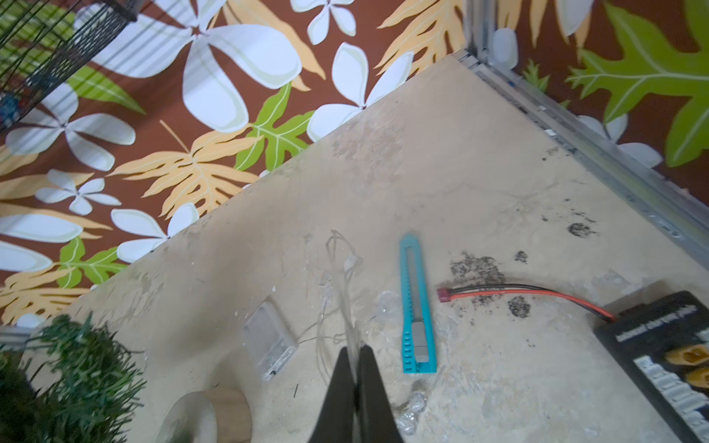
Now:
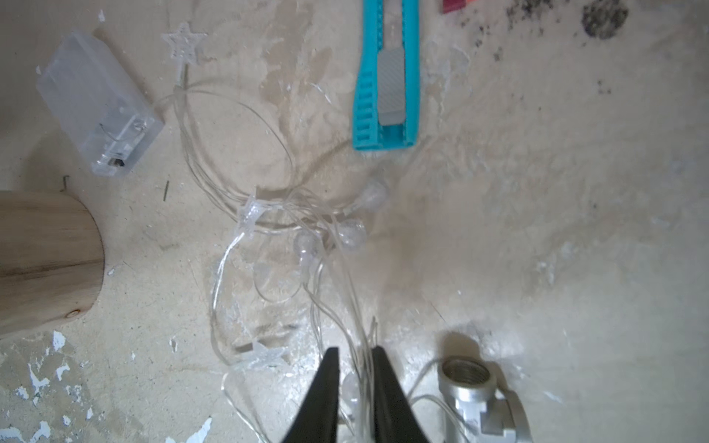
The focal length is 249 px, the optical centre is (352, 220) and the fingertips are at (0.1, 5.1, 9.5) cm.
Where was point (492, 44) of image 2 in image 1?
[468, 317]
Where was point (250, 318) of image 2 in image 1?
out of view
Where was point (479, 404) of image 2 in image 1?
out of view
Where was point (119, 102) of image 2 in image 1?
[281, 340]
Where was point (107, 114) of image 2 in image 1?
[274, 346]
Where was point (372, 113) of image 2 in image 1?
[411, 349]
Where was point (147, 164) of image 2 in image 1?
[286, 372]
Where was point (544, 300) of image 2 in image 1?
out of view
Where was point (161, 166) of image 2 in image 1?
[294, 374]
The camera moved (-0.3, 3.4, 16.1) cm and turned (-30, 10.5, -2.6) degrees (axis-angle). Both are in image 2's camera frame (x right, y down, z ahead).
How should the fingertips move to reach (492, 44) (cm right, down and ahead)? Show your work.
Same point in image 1: (468, 317)
Lens distortion: small, but non-square pixels can throw off triangulation
Depth ≈ 12.6 cm
Right of the camera ≈ 7.1 cm
Down from the camera ≈ -8.3 cm
Offset = (right, down, depth) - fingertips = (7.1, -8.3, 12.6) - (0.1, 5.1, 9.5) = (7.0, -13.4, 3.1) cm
If I closed now, would that point be between the fingertips? no
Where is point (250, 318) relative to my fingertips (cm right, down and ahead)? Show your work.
Same point in image 1: out of view, so can't triangulate
Depth ≈ 16.0 cm
Right of the camera ≈ -6.6 cm
Down from the camera ≈ 5.9 cm
Offset = (right, down, depth) - fingertips = (-6.6, 5.9, 16.0) - (0.1, 5.1, 9.5) = (-6.7, 0.8, 6.5) cm
If I closed now, would that point be between the fingertips? no
